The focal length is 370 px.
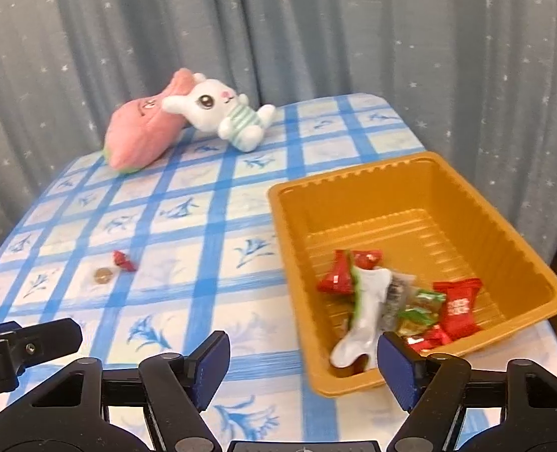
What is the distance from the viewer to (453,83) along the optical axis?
0.813m

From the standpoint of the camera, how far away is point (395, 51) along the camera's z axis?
0.811m

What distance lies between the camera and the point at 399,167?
431 mm

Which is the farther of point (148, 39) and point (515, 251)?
point (148, 39)

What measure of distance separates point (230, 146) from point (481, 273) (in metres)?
0.515

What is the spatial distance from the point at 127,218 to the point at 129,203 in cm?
5.0

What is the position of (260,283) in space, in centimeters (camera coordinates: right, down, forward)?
(-2.0, 6.2, 40.6)

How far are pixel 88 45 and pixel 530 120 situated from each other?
1.216 metres

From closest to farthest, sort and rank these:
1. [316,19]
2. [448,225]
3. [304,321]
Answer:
[304,321] → [448,225] → [316,19]

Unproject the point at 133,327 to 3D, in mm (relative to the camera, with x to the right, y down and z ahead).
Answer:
(-162, 110, 388)

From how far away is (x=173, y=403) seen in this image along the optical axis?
0.070 meters

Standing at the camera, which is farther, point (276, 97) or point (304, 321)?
point (276, 97)

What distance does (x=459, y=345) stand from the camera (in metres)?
0.223

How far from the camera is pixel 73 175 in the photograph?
0.796 metres

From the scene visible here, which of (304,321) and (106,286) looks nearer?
(304,321)

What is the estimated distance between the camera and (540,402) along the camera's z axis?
0.064 meters

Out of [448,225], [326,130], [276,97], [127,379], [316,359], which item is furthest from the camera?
[276,97]

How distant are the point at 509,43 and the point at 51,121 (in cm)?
126.0

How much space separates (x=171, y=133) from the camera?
0.687 metres

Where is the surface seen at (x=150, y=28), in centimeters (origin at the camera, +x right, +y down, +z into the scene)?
(-32.6, -49.7, 81.2)

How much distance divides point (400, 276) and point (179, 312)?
235 millimetres

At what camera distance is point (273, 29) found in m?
0.761

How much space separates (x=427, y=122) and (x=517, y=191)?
44.7 cm
